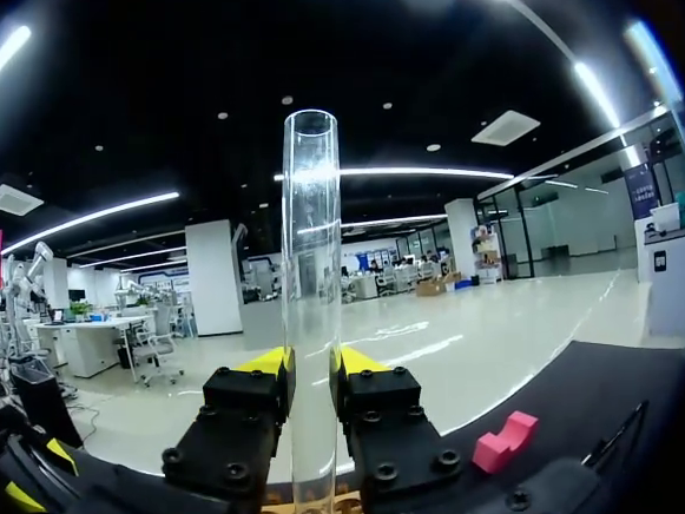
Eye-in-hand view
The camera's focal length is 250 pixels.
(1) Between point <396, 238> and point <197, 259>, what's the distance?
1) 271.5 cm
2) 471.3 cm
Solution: 2
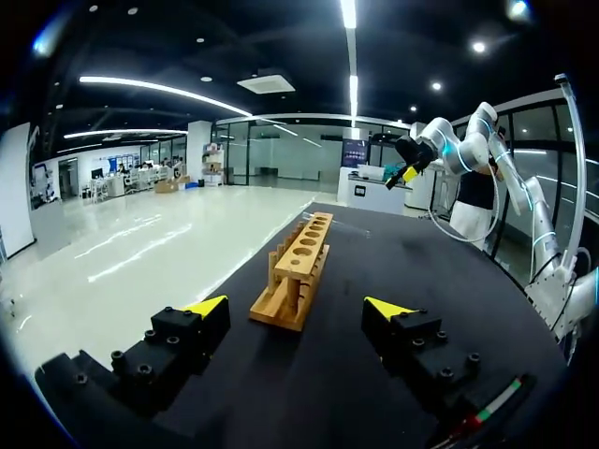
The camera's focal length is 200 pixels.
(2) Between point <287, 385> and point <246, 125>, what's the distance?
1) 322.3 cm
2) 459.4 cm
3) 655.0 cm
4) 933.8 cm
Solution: 3
